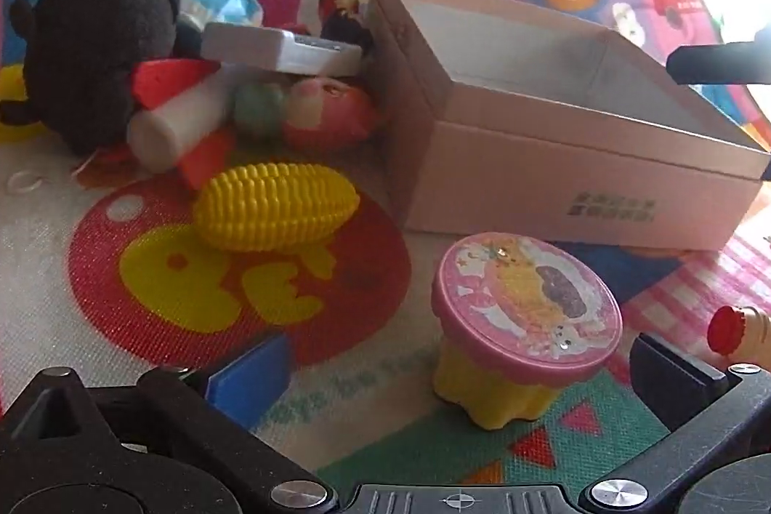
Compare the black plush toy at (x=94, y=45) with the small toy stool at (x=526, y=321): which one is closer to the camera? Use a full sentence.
When the black plush toy at (x=94, y=45) and the small toy stool at (x=526, y=321) are compared by distance to the camera, the closer is the small toy stool.
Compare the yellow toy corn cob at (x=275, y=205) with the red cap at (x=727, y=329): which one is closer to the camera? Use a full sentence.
When the yellow toy corn cob at (x=275, y=205) and the red cap at (x=727, y=329) are compared by distance to the camera, the closer is the yellow toy corn cob.
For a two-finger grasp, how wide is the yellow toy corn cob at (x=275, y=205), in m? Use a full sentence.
The breadth of the yellow toy corn cob at (x=275, y=205) is about 0.032 metres.
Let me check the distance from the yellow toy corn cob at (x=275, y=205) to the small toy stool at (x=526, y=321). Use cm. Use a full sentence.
The segment joining the yellow toy corn cob at (x=275, y=205) and the small toy stool at (x=526, y=321) has a length of 9.4 centimetres.
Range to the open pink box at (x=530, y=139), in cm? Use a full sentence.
From the viewpoint of this photo, the open pink box at (x=530, y=139) is 21.6 centimetres away.
